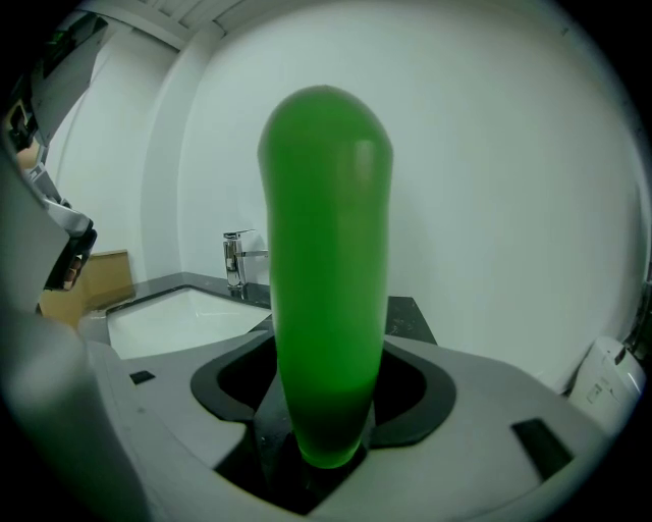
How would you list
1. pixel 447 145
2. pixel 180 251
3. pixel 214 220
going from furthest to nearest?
pixel 180 251, pixel 214 220, pixel 447 145

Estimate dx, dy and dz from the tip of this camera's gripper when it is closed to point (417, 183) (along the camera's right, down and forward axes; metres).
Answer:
(0.223, -0.227, 0.193)

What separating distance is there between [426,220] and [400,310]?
0.208 meters

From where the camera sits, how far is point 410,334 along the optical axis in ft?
0.646

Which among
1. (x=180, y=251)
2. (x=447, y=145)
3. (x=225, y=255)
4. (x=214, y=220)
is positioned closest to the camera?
(x=447, y=145)

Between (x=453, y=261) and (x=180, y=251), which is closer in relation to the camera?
(x=453, y=261)

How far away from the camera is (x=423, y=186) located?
29.6cm

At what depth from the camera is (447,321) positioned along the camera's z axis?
31.6 centimetres

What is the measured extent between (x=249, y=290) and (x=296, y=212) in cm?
43.2

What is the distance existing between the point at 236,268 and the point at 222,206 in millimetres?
254

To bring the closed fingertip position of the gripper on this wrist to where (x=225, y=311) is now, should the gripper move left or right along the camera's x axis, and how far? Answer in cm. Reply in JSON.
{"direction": "left", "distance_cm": 23.7}

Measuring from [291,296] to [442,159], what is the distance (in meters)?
0.438

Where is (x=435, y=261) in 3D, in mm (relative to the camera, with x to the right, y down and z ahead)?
(262, 7, 312)

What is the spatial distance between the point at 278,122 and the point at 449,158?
1.384ft

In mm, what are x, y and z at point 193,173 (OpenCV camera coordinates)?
(-588, -384, 518)

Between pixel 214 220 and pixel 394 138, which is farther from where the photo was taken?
pixel 214 220

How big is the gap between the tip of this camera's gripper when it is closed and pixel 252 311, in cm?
27.8

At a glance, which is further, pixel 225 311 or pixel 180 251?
pixel 180 251

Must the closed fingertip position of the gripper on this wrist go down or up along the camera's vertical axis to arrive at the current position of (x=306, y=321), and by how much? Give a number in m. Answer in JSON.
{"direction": "up", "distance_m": 0.030}

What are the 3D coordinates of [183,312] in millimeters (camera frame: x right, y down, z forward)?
(-416, 161, 352)

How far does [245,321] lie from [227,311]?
8.3cm

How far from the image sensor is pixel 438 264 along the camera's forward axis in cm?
31.0

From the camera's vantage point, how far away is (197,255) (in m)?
0.570

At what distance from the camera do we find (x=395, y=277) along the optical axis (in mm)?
346

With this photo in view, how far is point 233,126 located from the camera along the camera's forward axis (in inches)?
16.68

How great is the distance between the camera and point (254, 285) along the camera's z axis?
449 mm

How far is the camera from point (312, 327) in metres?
0.054
